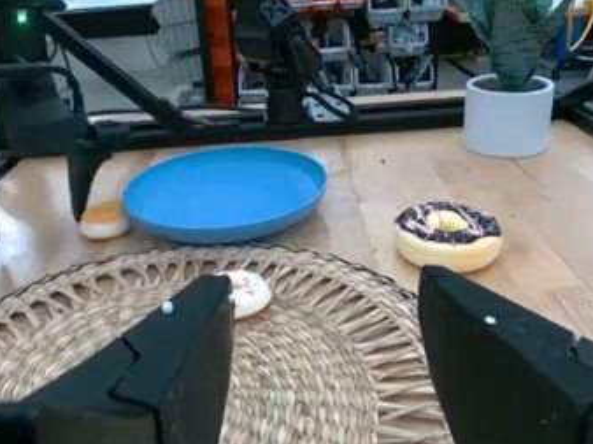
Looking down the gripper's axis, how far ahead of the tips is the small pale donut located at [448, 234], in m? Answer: Estimated 0.295 meters.
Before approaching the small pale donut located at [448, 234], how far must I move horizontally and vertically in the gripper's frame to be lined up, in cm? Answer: The gripper should go 11.7 centimeters right and 12.0 centimeters down.
